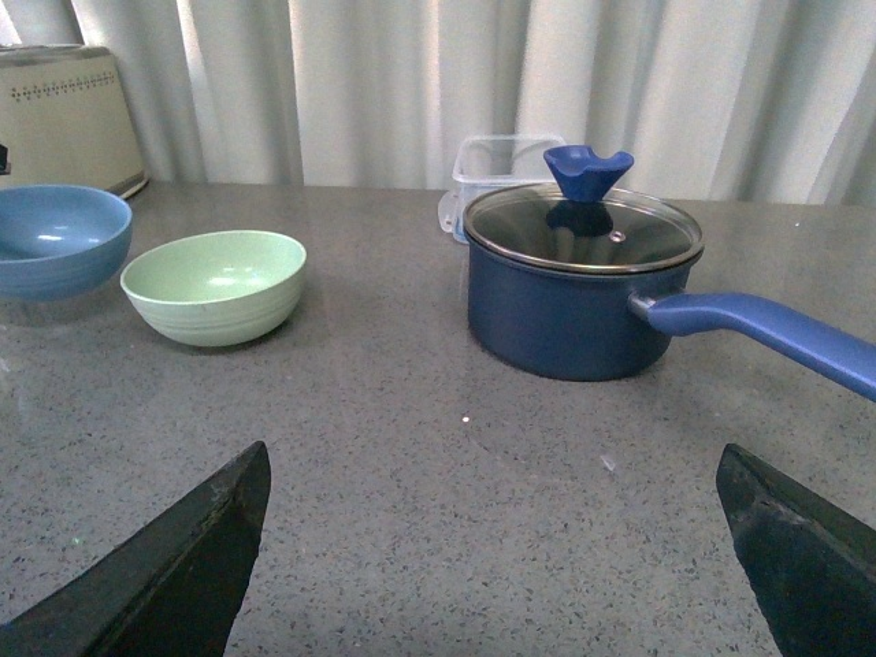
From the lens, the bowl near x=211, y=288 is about 460 mm away.
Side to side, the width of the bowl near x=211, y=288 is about 122 mm.
